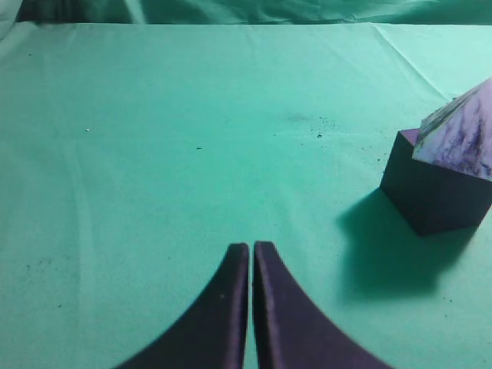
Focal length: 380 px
**Gripper needs to go left or right to reach the pyramid?**
Right.

**How far does the TCP still need to travel forward to reach the level of the pyramid, in cm? Roughly is fine. Spell it out.**
Fifteen centimetres.

